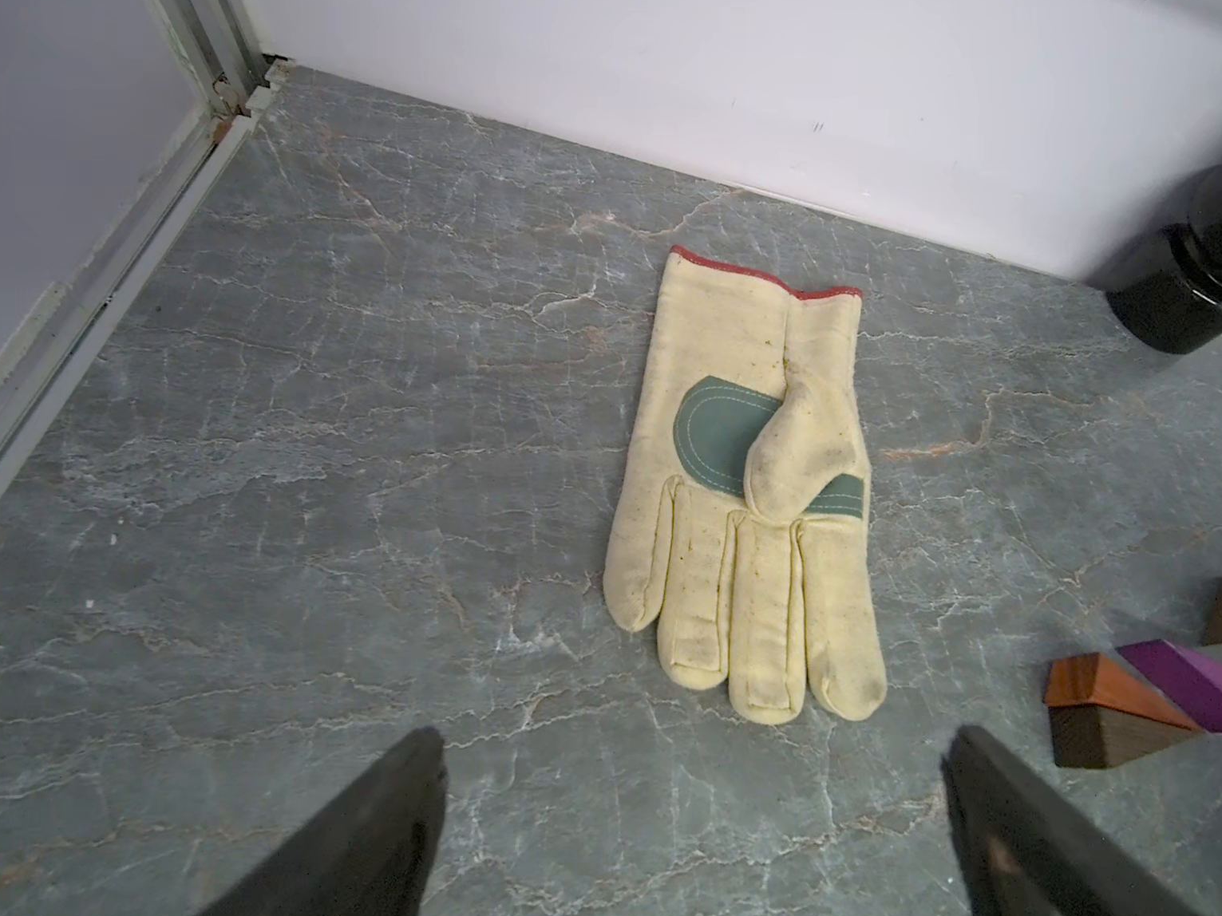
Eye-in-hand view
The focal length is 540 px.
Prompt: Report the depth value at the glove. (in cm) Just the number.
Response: 26.5

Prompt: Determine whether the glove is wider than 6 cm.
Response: Yes.

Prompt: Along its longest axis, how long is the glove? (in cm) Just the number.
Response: 24.6

